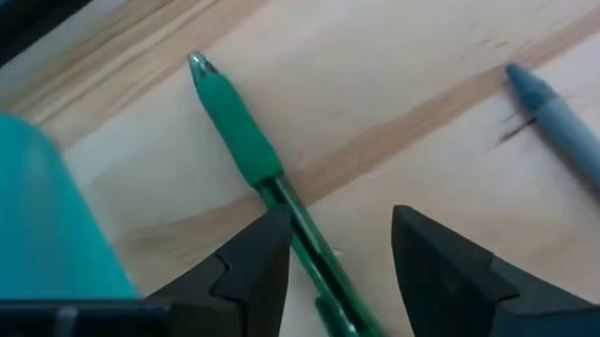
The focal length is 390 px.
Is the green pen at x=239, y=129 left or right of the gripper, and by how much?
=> left: 3.2 cm
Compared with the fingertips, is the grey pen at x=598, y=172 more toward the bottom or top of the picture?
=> top
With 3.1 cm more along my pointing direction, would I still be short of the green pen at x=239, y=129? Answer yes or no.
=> no
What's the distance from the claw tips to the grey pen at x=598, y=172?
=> approximately 7.1 cm
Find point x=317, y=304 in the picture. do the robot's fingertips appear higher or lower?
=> higher
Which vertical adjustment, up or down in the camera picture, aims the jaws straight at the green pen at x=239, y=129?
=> up
